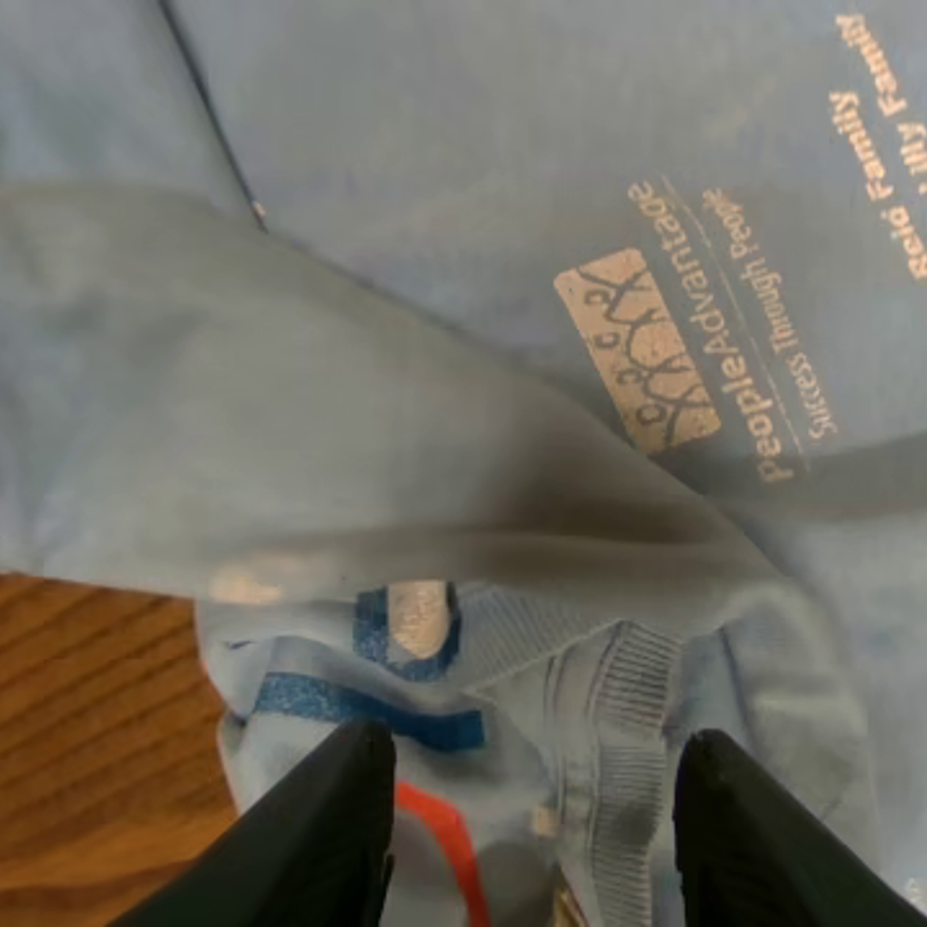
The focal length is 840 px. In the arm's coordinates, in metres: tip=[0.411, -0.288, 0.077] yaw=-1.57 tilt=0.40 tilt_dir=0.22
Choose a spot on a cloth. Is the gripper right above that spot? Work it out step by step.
Cloth: at (776, 330)
Going straight down, the gripper lands at: (563, 634)
Gap right in the image ≈ 0.040 m
Gap up in the image ≈ 0.056 m
Image right, in the arm's axes = (cos(yaw), sin(yaw)) = (cos(-1.57), sin(-1.57)) = (0.001, -1.000)
Image up, in the arm's axes = (-sin(yaw), cos(yaw)) = (1.000, 0.001)
Move = gap right × image right + gap up × image up = 0.040 × (0.001, -1.000) + 0.056 × (1.000, 0.001) = (0.056, -0.040) m
Goal = tip + move = (0.411, -0.288) + (0.056, -0.040) = (0.467, -0.328) m
Length of the move = √(0.056² + (-0.040)²) = 0.069 m
Lined up (within 0.02 m)? 0.069 ≥ 0.02, so no
